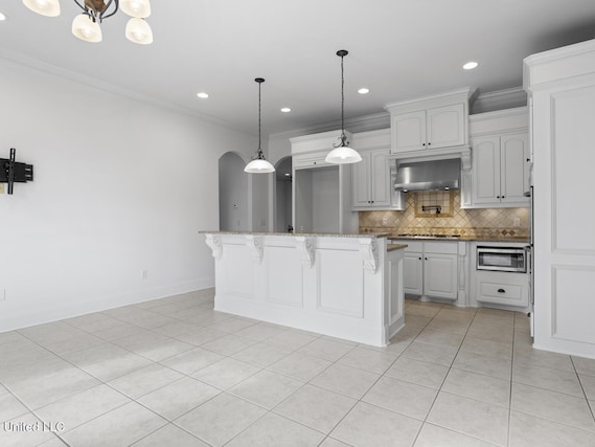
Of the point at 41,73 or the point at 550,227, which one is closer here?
the point at 550,227

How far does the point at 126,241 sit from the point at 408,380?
4035 mm

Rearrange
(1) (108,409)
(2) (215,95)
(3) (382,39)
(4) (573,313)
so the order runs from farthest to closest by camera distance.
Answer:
(2) (215,95) > (3) (382,39) > (4) (573,313) > (1) (108,409)

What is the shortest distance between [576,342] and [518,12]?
2.88 meters

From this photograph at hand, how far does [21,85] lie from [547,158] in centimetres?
541

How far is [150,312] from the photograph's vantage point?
4.22 meters

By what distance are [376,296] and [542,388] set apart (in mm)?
1344

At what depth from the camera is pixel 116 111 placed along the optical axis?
451cm

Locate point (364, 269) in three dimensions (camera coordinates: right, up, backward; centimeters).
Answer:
(65, -44, -311)

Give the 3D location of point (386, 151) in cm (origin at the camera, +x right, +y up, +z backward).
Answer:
(142, 115, -510)

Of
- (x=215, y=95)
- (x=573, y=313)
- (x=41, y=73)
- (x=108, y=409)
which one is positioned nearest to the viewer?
(x=108, y=409)

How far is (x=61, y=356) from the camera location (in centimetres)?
286

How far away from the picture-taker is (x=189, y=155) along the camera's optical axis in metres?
5.47

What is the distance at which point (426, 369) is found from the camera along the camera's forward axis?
2500 mm

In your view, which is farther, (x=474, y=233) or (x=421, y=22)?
(x=474, y=233)

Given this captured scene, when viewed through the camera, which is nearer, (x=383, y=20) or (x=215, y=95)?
(x=383, y=20)

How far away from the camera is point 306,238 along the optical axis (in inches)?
131

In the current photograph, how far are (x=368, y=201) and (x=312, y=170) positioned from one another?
1.39 metres

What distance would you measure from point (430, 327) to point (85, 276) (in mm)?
4218

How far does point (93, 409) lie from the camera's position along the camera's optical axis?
204 centimetres

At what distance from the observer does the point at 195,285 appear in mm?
5520

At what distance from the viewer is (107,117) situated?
4.41 metres

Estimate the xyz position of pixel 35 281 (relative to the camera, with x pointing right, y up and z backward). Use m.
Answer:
(-2.97, -0.65, -3.78)
